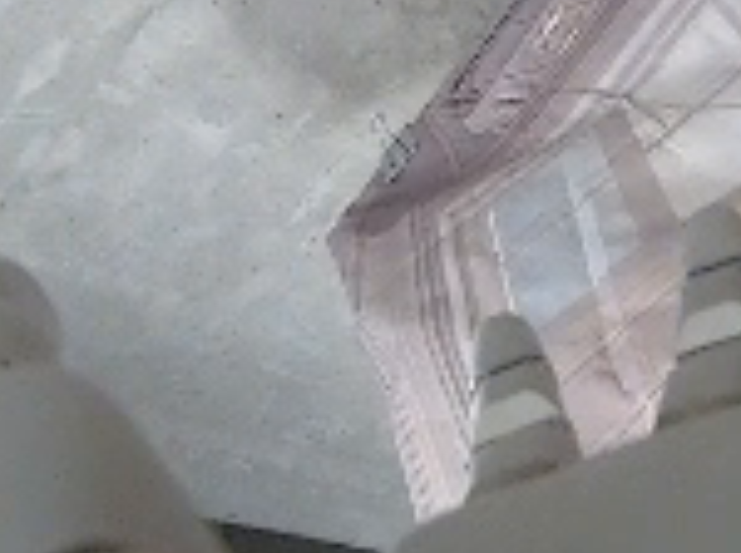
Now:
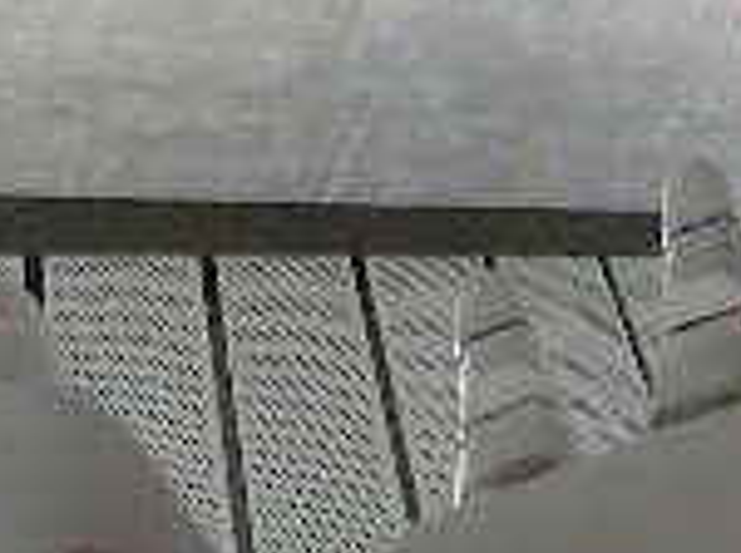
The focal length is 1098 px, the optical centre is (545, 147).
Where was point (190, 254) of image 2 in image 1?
out of view
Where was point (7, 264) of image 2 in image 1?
out of view
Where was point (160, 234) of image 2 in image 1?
out of view
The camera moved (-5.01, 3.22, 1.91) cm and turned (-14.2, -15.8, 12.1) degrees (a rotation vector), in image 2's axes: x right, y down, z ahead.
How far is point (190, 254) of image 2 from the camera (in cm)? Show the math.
Match in image 1: out of view, so can't triangulate
Depth ≈ 131.7 cm
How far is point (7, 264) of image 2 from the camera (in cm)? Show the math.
Match in image 1: out of view, so can't triangulate
Depth ≈ 121.8 cm
